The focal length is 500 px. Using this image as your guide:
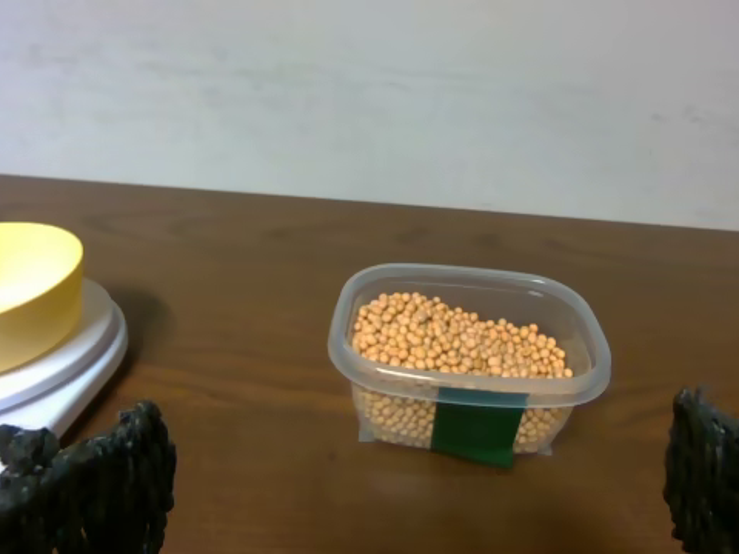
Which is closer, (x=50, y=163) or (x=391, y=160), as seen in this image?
(x=391, y=160)

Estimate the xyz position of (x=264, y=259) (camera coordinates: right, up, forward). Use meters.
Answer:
(-0.101, 0.017, 0.493)

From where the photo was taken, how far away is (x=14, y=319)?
27.4 centimetres

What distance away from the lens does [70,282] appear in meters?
0.305

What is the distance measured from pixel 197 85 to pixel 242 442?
1.374 ft

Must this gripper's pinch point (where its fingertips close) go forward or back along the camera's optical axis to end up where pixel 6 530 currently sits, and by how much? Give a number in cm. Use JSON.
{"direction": "back", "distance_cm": 2.9}

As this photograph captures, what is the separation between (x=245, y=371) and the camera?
0.358m

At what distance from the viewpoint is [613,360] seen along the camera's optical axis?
361 millimetres

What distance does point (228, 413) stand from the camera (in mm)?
325

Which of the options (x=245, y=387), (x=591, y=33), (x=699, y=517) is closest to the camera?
(x=699, y=517)

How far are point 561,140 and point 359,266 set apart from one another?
27.3 cm

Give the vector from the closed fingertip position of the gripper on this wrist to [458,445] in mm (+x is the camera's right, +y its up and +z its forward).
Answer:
(44, -63, 191)

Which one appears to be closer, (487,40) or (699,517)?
(699,517)

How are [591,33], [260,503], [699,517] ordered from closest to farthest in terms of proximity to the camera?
[699,517]
[260,503]
[591,33]

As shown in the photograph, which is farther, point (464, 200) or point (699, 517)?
point (464, 200)

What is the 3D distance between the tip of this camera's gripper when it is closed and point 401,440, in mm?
212

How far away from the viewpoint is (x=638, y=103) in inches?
20.19

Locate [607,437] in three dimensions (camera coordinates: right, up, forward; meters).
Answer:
(0.149, -0.101, 0.301)

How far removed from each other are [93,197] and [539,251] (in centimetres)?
52.1

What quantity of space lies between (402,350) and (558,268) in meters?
0.261

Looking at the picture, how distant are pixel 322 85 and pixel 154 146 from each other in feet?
0.714

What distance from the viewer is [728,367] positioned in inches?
13.88

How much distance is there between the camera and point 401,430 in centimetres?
28.9

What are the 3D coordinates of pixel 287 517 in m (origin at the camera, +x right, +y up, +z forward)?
(-0.042, -0.125, 0.263)

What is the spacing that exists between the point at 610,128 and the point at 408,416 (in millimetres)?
427

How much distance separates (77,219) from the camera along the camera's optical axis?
564mm

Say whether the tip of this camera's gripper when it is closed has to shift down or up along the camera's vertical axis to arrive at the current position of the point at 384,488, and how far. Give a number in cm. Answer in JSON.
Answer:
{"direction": "down", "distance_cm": 8.2}
